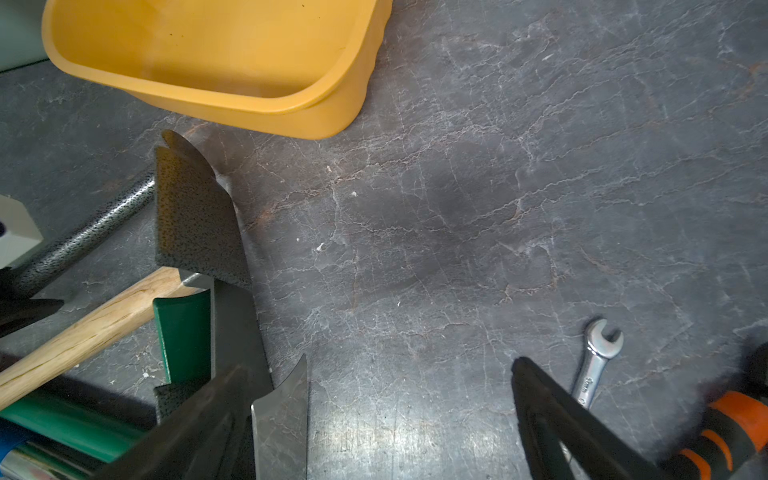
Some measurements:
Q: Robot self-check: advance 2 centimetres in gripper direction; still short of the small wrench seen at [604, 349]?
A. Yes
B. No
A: A.
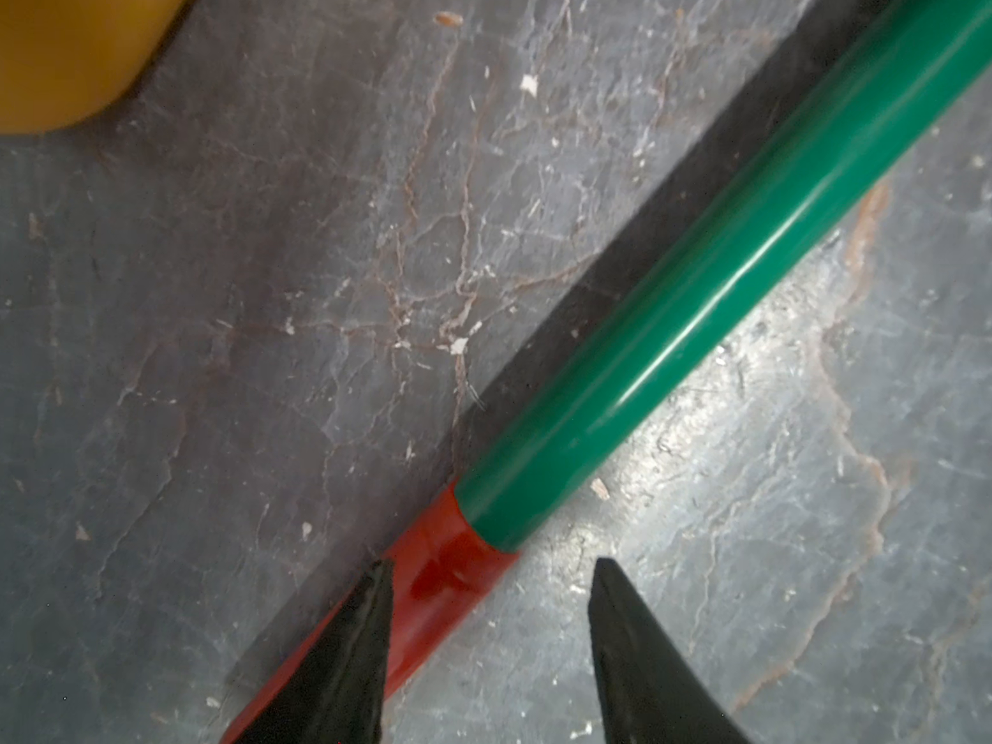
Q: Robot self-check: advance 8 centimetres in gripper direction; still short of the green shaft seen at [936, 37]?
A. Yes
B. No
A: B.
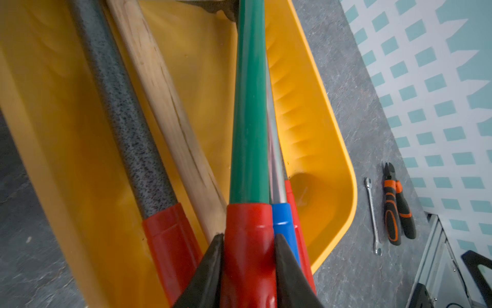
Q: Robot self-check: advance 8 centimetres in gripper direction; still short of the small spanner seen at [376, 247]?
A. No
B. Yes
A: B.
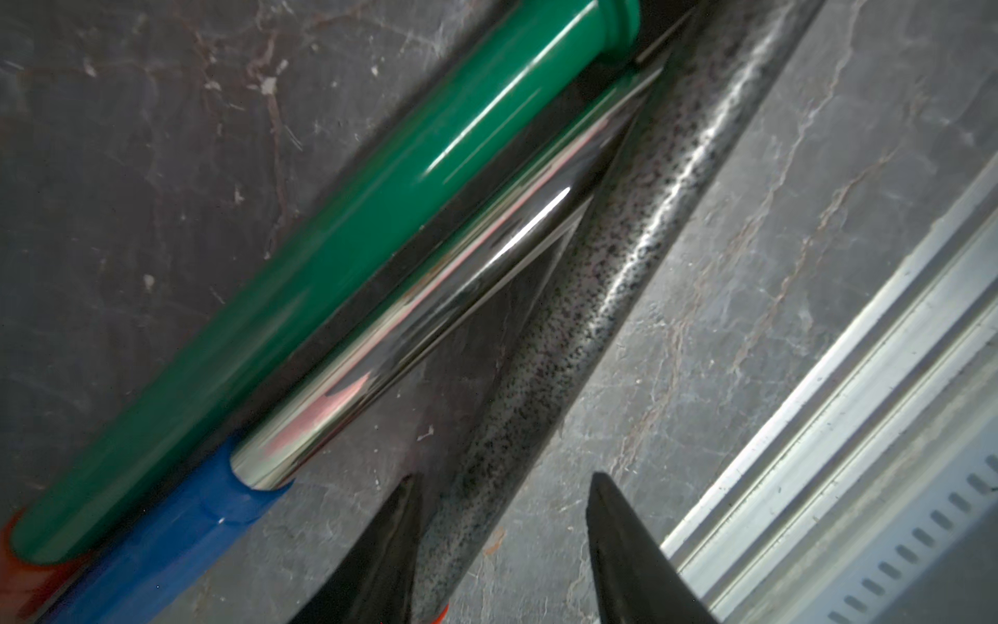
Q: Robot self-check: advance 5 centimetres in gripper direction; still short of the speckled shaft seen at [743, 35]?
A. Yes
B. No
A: B.
